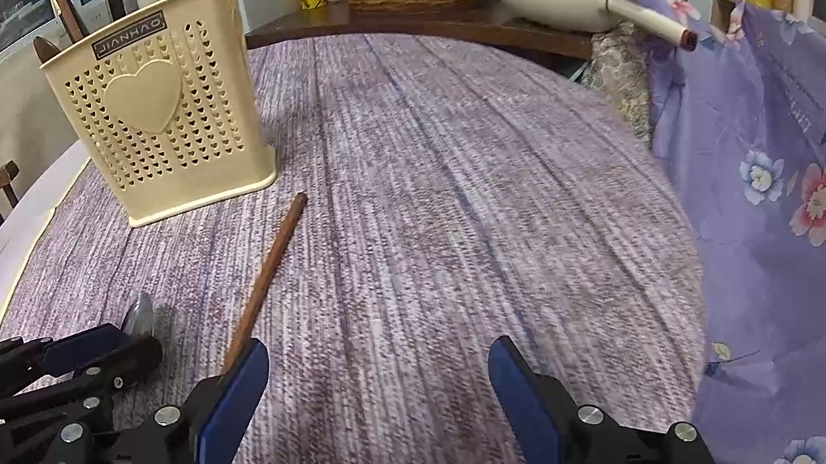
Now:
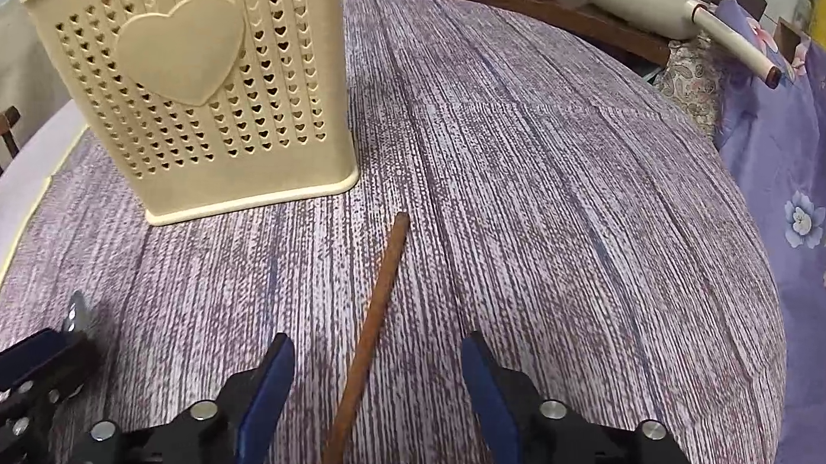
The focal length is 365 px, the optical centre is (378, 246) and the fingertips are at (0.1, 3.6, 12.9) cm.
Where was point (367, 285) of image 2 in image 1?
[272, 241]
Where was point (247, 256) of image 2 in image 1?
[196, 236]
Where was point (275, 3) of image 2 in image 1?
[197, 61]
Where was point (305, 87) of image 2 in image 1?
[225, 113]
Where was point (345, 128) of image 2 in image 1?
[263, 143]
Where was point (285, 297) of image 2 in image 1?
[218, 256]
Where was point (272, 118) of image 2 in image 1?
[206, 137]
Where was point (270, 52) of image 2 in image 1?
[198, 93]
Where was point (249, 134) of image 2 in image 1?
[193, 150]
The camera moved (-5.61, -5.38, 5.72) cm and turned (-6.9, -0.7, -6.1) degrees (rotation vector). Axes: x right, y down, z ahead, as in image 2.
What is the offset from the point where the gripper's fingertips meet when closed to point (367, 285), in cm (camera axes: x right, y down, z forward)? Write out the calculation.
Same point in image 1: (272, 241)
Lens distortion: small
Corrected for the turn = (272, 241) rotated by (6.9, 0.7, 6.1) degrees = (279, 186)
Shift in y = 186 - 285 = -99 px
Pixels from centre = 186 - 246 = -60 px
Depth = (focal length * move down - pixels from centre * move ahead) / shift = (365 * (-5.38) - (-60) * 5.72) / (-99) = (-1963.7 - (-343.2)) / (-99) = -1620.5 / (-99) = 16.4 cm
Right of the camera = (x - centre x) * depth / focal length = (367 - 378) * 16.4 / 365 = -0.5 cm
Down from the camera = (y - centre y) * depth / focal length = (285 - 246) * 16.4 / 365 = 1.8 cm
Offset = (right, down, depth) - fingertips = (-0.5, 1.8, 16.4) - (0.1, 3.6, 12.9) = (-0.6, -1.8, 3.5) cm
Between the fingers? no
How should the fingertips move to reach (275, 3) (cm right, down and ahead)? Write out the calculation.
Same point in image 1: (197, 61)
Lens distortion: too large to triangulate
Estimated depth: about 11.0 cm
Right of the camera: about -3.8 cm
Down from the camera: about -9.1 cm
Offset = (right, down, depth) - fingertips = (-3.8, -9.1, 11.0) - (0.1, 3.6, 12.9) = (-3.9, -12.7, -1.9) cm
Between the fingers? no
